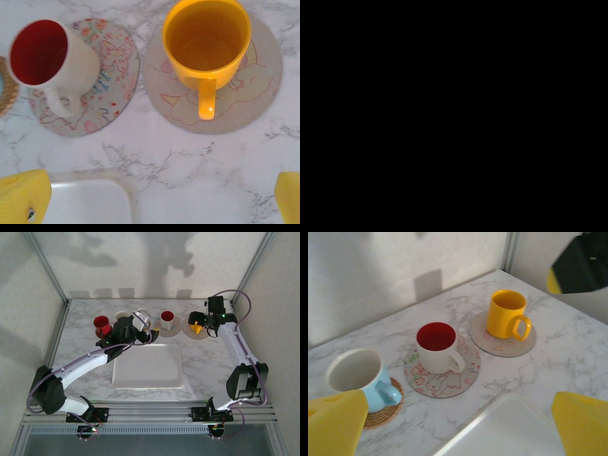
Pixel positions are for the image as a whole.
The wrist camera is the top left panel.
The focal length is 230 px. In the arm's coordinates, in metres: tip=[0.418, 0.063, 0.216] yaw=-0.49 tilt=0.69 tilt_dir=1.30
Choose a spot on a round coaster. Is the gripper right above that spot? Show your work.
Round coaster: at (260, 87)
Going straight down, the gripper lands at: (193, 161)
Error right in the picture ≈ 0.087 m
Error up in the picture ≈ 0.090 m
Picture right, in the arm's axes = (cos(yaw), sin(yaw)) = (cos(-0.49), sin(-0.49)) = (0.882, -0.471)
Picture up, in the arm's axes = (-sin(yaw), cos(yaw)) = (0.471, 0.882)
Move = error right · picture right + error up · picture up = 0.087 · (0.882, -0.471) + 0.090 · (0.471, 0.882) = (0.119, 0.038) m
Target = tip + move = (0.418, 0.063) + (0.119, 0.038) = (0.537, 0.101) m
Distance to move = √(0.119² + 0.038²) = 0.125 m
Lined up (within 0.02 m)? 0.125 ≥ 0.02, so no
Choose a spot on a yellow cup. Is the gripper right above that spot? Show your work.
Yellow cup: at (208, 40)
Going straight down, the gripper lands at: (193, 161)
Error right in the picture ≈ 0.026 m
Error up in the picture ≈ 0.155 m
Picture right, in the arm's axes = (cos(yaw), sin(yaw)) = (cos(-0.49), sin(-0.49)) = (0.882, -0.471)
Picture up, in the arm's axes = (-sin(yaw), cos(yaw)) = (0.471, 0.882)
Move = error right · picture right + error up · picture up = 0.026 · (0.882, -0.471) + 0.155 · (0.471, 0.882) = (0.096, 0.124) m
Target = tip + move = (0.418, 0.063) + (0.096, 0.124) = (0.514, 0.187) m
Distance to move = √(0.096² + 0.124²) = 0.157 m
Lined up (within 0.02 m)? 0.157 ≥ 0.02, so no
